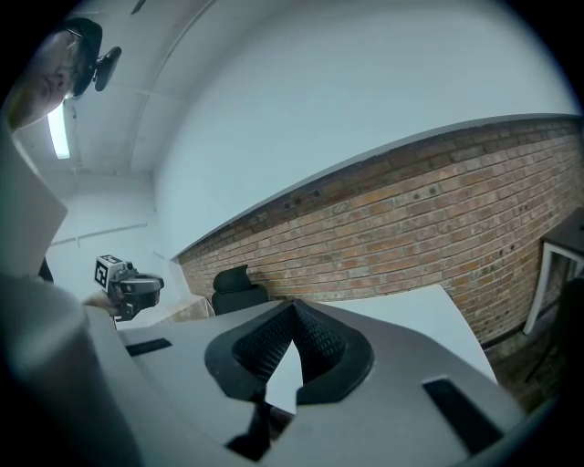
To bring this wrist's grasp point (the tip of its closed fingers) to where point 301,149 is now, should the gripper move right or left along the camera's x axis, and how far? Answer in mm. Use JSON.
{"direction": "right", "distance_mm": 46}

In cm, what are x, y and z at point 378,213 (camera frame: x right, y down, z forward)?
(40.2, -9.9, 58.9)

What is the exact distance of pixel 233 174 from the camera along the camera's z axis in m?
0.77

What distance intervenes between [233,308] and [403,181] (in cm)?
125.6

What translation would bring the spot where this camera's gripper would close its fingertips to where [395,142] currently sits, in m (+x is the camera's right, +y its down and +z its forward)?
(0.402, -0.408, 0.296)

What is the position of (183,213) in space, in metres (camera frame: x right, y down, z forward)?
(-1.129, -0.217, 1.211)

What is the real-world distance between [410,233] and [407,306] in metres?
0.34

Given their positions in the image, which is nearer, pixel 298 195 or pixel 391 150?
pixel 391 150

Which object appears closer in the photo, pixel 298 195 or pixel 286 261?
pixel 298 195

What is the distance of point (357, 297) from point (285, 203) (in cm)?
68.7

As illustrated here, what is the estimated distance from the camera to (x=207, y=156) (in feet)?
2.87

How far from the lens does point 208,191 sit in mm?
928

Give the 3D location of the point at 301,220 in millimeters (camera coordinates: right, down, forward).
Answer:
(49, -82, 782)

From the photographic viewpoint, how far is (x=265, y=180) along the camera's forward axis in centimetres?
67.5

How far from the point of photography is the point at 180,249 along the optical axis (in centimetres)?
143.7

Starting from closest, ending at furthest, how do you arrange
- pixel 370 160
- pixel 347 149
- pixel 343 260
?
1. pixel 347 149
2. pixel 370 160
3. pixel 343 260

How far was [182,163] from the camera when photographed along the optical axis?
1.10 meters

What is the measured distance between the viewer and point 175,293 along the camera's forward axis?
1793mm

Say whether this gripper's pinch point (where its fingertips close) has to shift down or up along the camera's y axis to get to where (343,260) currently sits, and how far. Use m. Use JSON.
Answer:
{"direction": "down", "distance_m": 0.084}

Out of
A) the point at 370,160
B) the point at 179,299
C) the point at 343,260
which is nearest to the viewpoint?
the point at 370,160

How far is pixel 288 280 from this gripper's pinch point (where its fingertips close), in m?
0.84

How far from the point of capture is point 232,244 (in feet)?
3.67

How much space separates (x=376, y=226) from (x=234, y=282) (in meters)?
0.92

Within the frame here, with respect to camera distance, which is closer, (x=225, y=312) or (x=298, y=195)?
(x=298, y=195)

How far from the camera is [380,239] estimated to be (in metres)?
0.60

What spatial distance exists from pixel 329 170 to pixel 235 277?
85.3 cm

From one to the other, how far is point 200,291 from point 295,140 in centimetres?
217.5
